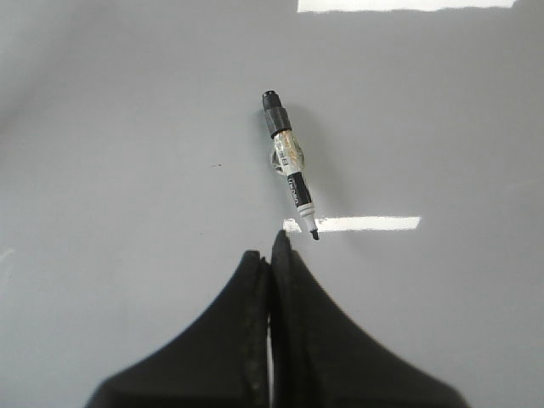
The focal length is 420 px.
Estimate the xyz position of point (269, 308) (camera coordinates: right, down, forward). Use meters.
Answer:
(-0.001, 0.032, 0.109)

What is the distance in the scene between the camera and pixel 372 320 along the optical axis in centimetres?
35.7

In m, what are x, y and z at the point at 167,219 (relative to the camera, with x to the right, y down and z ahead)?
(-0.093, 0.030, 0.367)

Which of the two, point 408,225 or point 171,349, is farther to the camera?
point 408,225

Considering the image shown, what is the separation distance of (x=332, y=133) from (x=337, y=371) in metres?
0.336

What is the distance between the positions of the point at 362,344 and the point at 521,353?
1.188 ft

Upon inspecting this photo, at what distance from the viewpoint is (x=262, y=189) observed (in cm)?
37.5

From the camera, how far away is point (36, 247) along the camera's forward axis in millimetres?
358

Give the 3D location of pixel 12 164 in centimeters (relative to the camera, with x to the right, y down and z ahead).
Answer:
(-23.0, -1.8, 37.1)

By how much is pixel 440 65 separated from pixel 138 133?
292 mm

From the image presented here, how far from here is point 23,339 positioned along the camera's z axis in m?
0.344

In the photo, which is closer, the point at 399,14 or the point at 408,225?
the point at 408,225

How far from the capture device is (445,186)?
1.250 feet

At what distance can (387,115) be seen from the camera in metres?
0.392

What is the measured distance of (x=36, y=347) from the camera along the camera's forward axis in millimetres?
344

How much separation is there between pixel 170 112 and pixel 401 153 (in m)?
0.216

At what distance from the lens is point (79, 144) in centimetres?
37.6

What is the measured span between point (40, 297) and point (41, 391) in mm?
74

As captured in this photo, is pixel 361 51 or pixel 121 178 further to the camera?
pixel 361 51

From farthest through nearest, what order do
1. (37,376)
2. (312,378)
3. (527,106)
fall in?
(527,106)
(37,376)
(312,378)

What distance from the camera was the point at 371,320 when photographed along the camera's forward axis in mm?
357

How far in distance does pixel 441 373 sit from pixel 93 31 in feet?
1.433

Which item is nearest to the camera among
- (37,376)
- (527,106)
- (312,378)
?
(312,378)
